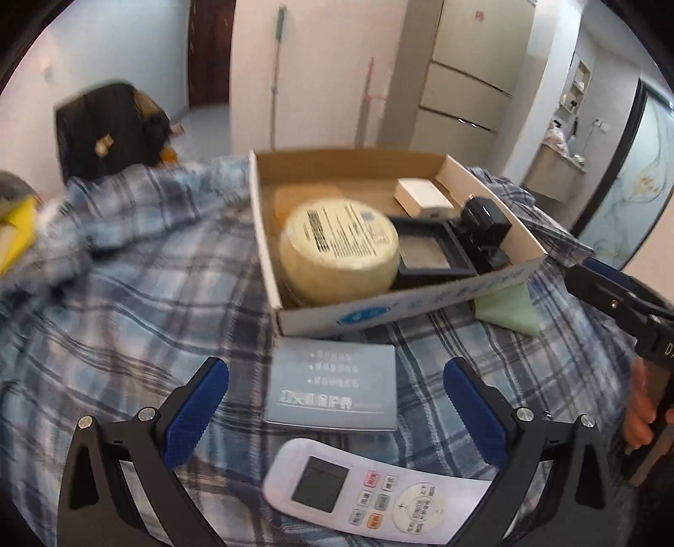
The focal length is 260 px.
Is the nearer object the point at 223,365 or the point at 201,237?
the point at 223,365

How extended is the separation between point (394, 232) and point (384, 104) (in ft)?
5.285

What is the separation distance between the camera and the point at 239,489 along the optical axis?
0.083m

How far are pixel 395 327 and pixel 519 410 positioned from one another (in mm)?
110

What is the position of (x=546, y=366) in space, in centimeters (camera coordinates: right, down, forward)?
(18.3, 7.2, 16.2)

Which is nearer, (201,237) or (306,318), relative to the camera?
(306,318)

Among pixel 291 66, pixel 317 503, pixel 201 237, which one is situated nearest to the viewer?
pixel 317 503

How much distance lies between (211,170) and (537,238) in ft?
1.373

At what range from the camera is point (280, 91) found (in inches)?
45.67

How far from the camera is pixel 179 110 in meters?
2.626

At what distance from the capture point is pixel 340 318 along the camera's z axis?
0.450 feet

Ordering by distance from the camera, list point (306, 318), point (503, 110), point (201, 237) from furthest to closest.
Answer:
1. point (503, 110)
2. point (201, 237)
3. point (306, 318)

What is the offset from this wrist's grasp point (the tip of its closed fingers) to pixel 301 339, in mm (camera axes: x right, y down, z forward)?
(-18, -6, 4)

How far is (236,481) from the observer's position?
85 millimetres

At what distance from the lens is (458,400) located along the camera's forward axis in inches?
3.54

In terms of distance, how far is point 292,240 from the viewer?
0.447ft

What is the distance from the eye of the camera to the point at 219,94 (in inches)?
111.37

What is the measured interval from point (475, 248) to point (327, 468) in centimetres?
20.4

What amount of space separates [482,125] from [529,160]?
605 millimetres

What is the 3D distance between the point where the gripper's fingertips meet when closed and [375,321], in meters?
0.035

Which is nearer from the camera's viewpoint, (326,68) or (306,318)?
(306,318)

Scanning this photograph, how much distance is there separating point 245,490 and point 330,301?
10.7cm

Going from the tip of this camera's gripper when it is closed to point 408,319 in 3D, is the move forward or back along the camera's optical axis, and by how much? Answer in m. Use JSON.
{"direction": "forward", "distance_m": 0.045}

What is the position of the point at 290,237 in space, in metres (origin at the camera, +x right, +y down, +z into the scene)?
(-0.025, -0.025, 0.137)

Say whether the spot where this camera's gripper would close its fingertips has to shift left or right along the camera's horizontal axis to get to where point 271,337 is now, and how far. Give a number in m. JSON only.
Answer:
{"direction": "left", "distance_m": 0.039}

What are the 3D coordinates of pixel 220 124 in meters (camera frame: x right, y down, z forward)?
(-1.349, -1.860, 2.381)

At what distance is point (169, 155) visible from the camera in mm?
1561
